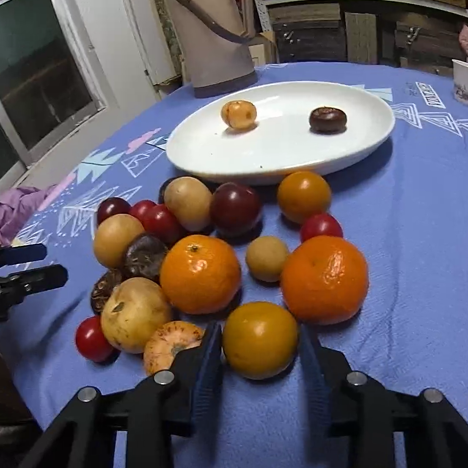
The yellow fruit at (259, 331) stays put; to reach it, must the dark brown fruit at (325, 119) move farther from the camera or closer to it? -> closer
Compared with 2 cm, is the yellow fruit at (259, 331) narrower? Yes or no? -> no
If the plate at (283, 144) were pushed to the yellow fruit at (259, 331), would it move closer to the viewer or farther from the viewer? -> closer
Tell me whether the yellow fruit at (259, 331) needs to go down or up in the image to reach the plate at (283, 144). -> up
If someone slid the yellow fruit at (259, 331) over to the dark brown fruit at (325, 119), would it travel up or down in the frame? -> up
